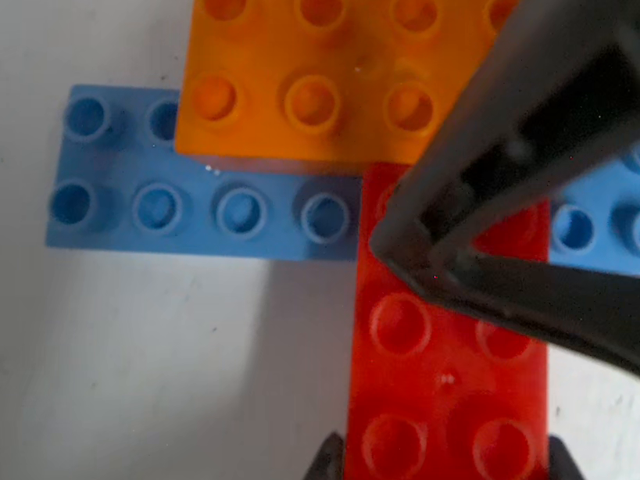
distance from camera to the orange brick at (320, 62): 9.2 centimeters
the red brick at (450, 368) distance to camera: 8.7 centimeters
pixel (78, 64) camera distance: 14.4 centimeters
pixel (50, 424) depth value: 14.2 centimeters
d(the orange brick at (320, 62), the red brick at (450, 368)): 5.3 centimeters
